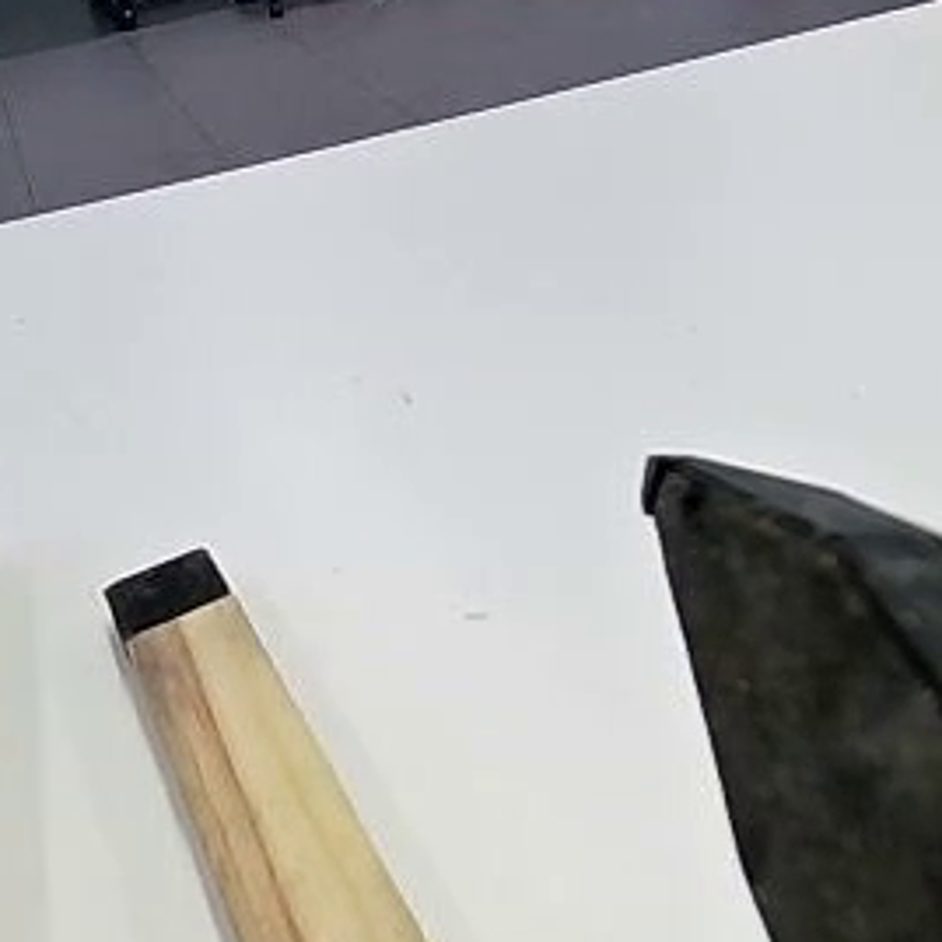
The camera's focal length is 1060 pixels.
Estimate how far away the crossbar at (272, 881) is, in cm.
16.2
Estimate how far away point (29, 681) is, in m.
0.222
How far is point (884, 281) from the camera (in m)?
0.301
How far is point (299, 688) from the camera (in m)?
0.208
